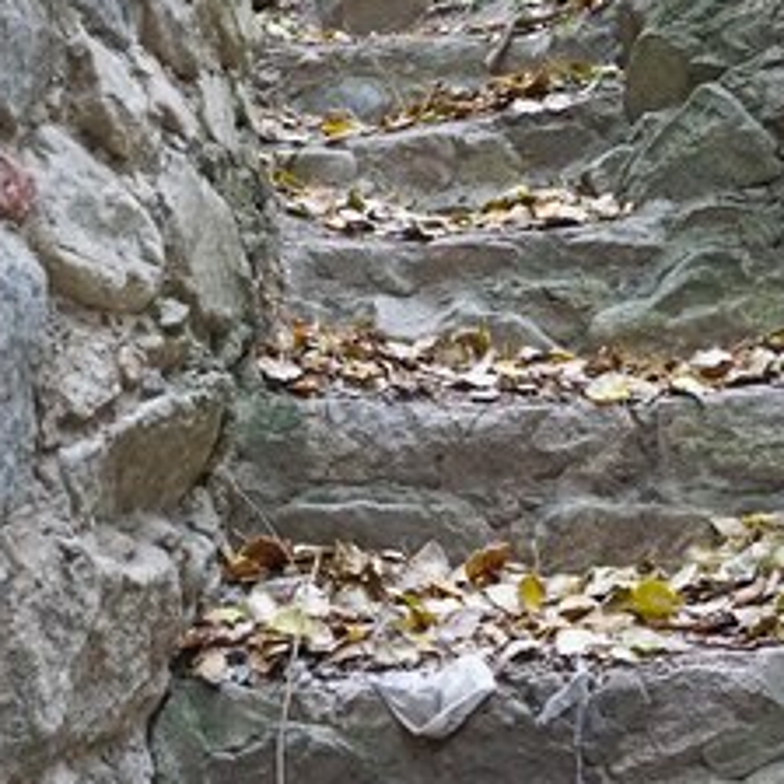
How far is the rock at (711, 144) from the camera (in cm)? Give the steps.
Edges: (627, 170), (781, 170)
Real size ≈ 33.1 cm
Size in the image = 781 - 627 = 154 px
Focal length ≈ 1670 px
Distance from the camera = focal length × real size / size in the image = 1670 × 33.1 / 154 = 358.9 cm
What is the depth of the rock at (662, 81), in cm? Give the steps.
Edges: (656, 30), (656, 113)
Real size ≈ 19.3 cm
Size in the image = 113 - 30 = 83 px
Distance from the camera = focal length × real size / size in the image = 1670 × 19.3 / 83 = 388.3 cm
